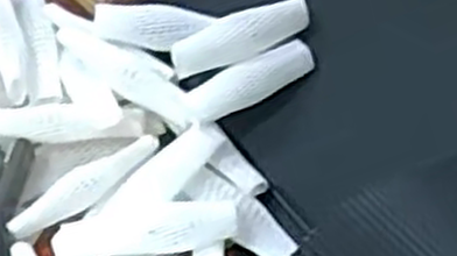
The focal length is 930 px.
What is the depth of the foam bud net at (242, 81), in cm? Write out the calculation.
Endpoints: (188, 110), (314, 57)
True span ≈ 7.4 cm
Span in the image = √((314 - 188)² + (110 - 57)²) = 137 px
Depth = focal length · true span / span in the image = 930 · 7.4 / 137 = 50.2 cm
